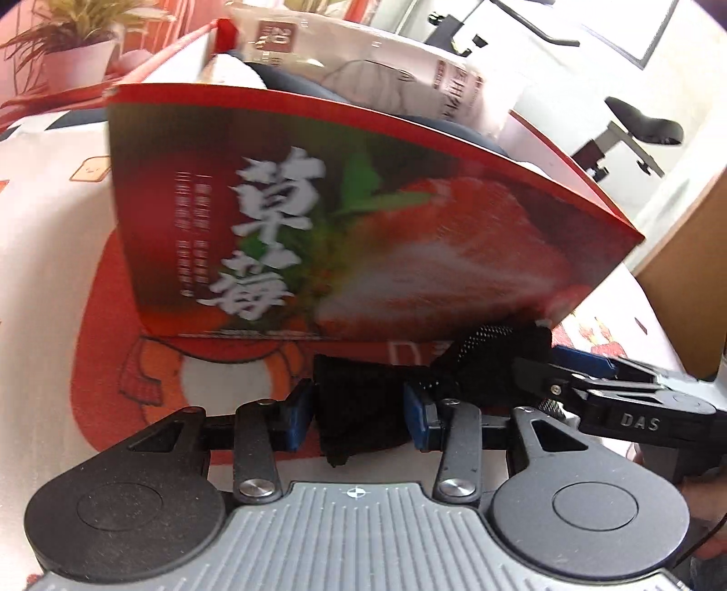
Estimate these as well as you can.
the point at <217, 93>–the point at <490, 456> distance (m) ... 0.22
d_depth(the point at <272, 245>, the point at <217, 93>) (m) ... 0.05
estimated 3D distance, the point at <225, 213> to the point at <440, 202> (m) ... 0.08
